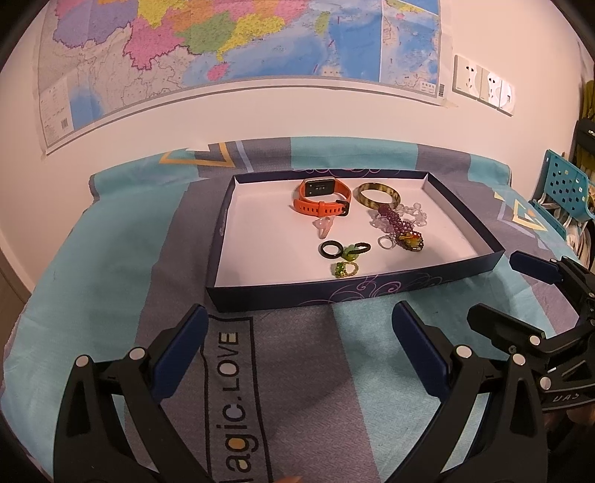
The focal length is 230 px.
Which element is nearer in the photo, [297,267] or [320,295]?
[320,295]

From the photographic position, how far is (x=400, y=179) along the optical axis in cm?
31.6

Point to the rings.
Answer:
[344, 255]

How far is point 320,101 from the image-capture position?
33.9cm

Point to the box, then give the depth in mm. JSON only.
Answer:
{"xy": [357, 294], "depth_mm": 171}

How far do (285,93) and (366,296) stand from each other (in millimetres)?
335

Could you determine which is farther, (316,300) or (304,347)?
(316,300)

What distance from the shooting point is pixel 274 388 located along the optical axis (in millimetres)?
125

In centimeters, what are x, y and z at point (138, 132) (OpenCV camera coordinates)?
(-30.1, -20.3, 31.7)

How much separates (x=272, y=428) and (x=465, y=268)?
209 millimetres

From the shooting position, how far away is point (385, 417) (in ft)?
0.348

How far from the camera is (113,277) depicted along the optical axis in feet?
0.607

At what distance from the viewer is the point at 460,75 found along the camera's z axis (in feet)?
0.955

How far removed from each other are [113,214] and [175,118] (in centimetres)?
19.6

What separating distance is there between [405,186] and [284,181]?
0.188 metres

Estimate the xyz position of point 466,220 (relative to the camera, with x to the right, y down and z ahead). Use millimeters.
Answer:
(219, -26, 241)

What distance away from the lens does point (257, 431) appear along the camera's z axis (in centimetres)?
10.1

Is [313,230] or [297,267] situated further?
[313,230]

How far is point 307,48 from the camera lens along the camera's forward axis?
0.273 metres
